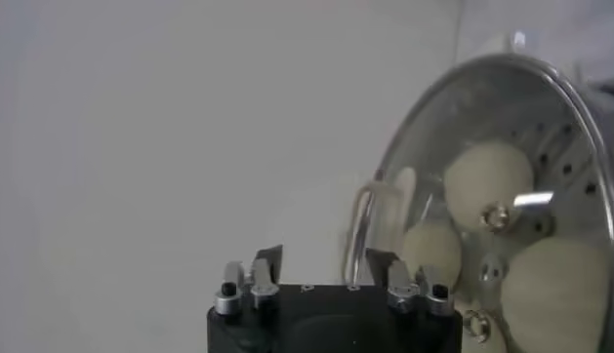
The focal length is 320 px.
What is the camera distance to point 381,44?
69.9cm

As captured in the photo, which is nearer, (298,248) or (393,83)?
(298,248)

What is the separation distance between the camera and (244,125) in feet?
1.971

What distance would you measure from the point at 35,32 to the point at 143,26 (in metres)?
0.163

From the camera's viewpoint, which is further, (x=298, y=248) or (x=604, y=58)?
(x=298, y=248)

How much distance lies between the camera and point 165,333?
520mm

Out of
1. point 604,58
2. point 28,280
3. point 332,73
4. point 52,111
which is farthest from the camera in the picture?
point 332,73

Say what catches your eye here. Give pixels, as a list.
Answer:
- steamer (453,106)

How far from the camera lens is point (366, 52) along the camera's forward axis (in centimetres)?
68.7

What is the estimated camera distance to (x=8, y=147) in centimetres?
50.1

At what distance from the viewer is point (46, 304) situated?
488 millimetres

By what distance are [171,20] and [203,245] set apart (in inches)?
16.33

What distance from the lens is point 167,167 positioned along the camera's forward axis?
1.825 feet

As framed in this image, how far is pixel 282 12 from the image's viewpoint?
65.4 centimetres

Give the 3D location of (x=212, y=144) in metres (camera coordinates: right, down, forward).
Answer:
(-0.171, -0.057, 0.581)

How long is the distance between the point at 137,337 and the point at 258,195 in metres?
0.300

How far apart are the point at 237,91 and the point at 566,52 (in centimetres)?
53.0

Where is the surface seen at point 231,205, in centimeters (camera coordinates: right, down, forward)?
(-13.4, 5.1, 57.4)
